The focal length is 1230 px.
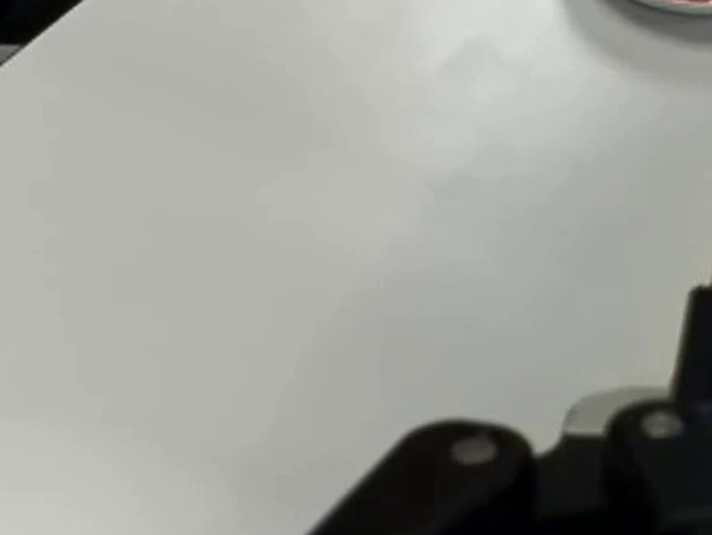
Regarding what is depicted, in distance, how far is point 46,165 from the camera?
357 millimetres

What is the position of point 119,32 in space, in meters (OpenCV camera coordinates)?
(-0.069, -0.071, 0.390)

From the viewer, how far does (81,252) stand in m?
0.34

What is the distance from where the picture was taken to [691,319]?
0.15 m

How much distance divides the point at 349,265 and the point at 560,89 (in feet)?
0.30

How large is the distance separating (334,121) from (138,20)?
0.07m

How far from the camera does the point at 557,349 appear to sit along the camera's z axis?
0.31 m

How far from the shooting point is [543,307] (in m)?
0.32

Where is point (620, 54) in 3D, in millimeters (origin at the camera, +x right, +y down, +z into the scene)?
(83, -68, 380)

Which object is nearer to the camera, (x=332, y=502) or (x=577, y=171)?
(x=332, y=502)

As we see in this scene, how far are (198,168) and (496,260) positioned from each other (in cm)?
8.7

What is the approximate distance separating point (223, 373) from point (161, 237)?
0.05 metres

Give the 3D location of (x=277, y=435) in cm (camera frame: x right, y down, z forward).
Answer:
(-1.7, 3.9, 29.7)

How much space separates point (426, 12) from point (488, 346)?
0.439ft

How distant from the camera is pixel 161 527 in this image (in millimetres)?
284

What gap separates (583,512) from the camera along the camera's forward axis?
0.12m

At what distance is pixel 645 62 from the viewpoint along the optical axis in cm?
37.7

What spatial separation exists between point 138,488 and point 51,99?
0.433 feet

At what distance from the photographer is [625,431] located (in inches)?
4.84
